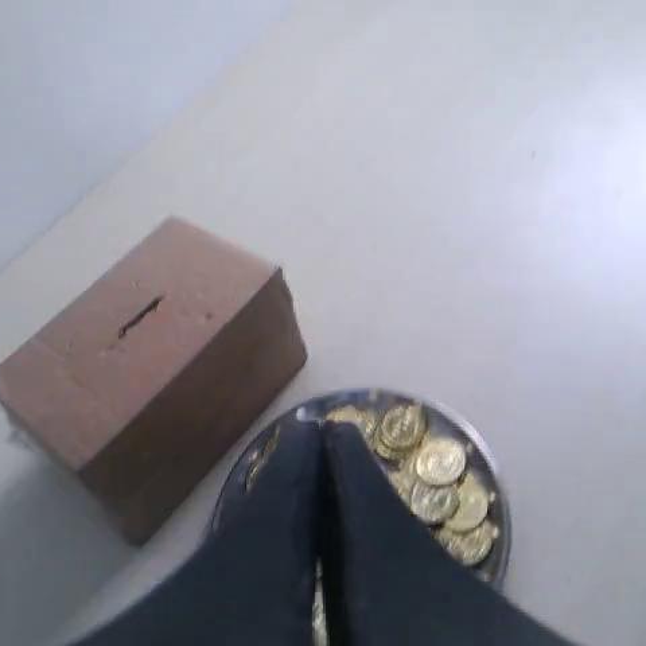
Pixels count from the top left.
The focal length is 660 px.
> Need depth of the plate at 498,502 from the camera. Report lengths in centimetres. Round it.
44 cm
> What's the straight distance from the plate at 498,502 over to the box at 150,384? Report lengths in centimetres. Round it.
24 cm
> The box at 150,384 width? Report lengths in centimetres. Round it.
19 cm
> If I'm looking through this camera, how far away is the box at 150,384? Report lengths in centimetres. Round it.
44 cm
